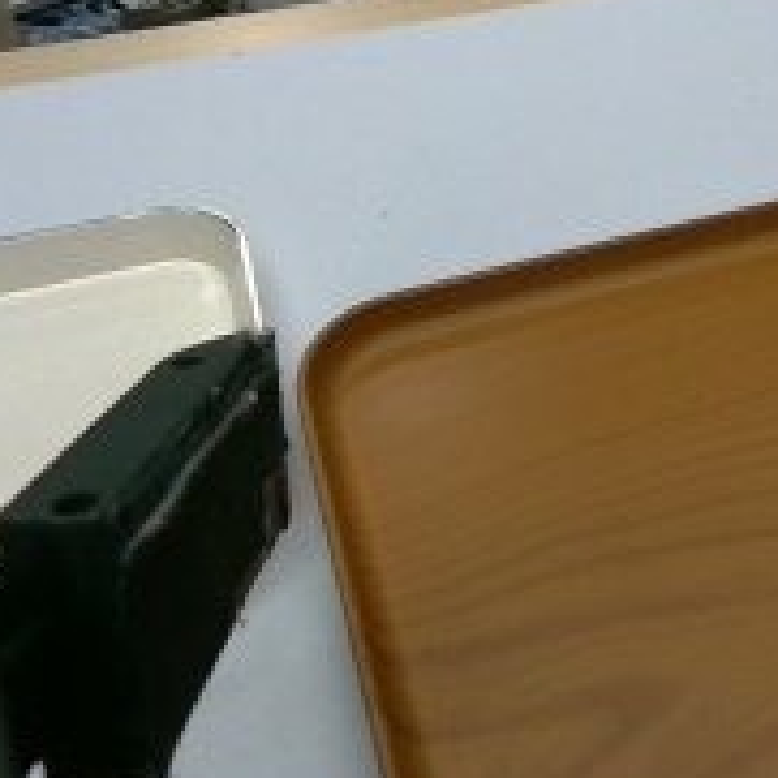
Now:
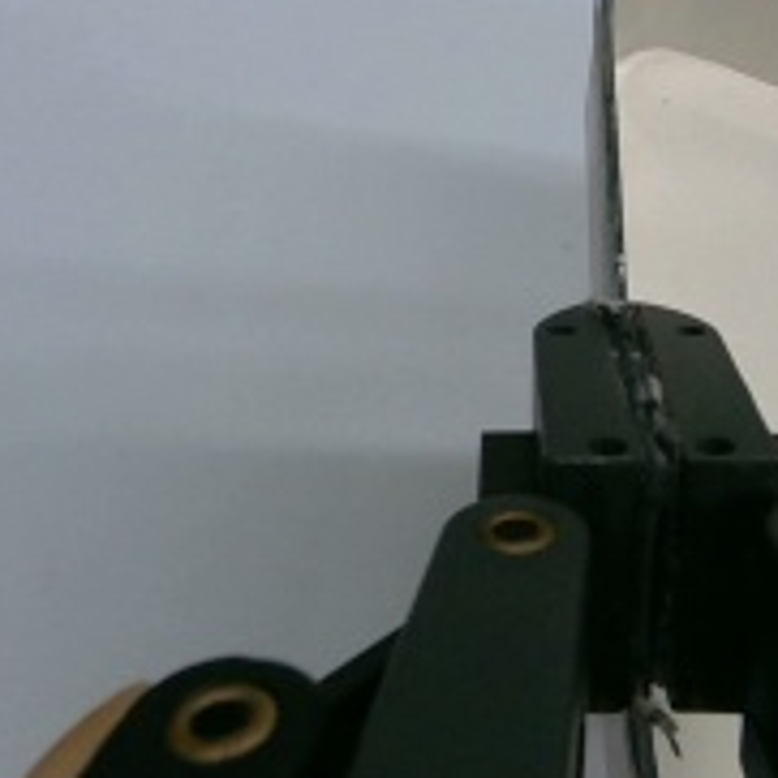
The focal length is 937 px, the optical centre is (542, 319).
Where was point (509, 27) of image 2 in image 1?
[163, 111]
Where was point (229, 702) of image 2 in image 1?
on the gripper
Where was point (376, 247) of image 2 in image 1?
[7, 285]
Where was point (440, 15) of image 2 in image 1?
[104, 121]
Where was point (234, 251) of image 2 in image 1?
out of view
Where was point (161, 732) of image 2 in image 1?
on the gripper
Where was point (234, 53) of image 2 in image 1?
out of view
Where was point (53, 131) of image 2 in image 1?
out of view
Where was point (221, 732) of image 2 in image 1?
on the gripper
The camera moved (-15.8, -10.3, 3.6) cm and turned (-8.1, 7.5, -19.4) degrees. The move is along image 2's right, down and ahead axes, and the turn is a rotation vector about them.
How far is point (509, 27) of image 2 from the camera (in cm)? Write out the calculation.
Same point in image 1: (163, 111)
Lens distortion: small
Corrected for the turn = (163, 111) rotated by (8.1, -7.5, 19.4) degrees = (116, -201)
Parallax in x = 116 - 509 = -393 px
Pixels from centre = 116 - 542 = -426 px
Depth = (focal length * move right - pixels from centre * move ahead) / parallax = (937 * (-15.8) - (-426) * 3.6) / (-393) = (-14804.6 - (-1533.6)) / (-393) = -13271 / (-393) = 33.8 cm
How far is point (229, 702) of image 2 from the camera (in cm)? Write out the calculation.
Same point in image 1: it moves with the camera, so can't triangulate
Depth ~ 5.7 cm
